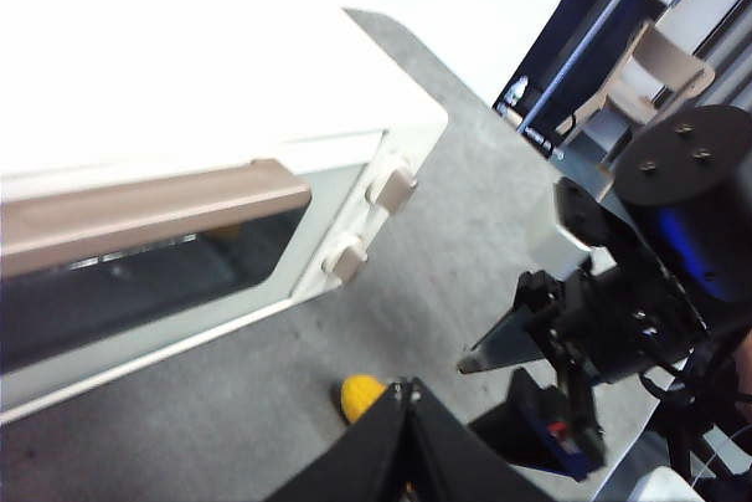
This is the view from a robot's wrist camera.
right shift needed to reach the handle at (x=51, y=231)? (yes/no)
no
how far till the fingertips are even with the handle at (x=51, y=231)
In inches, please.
2.8 inches
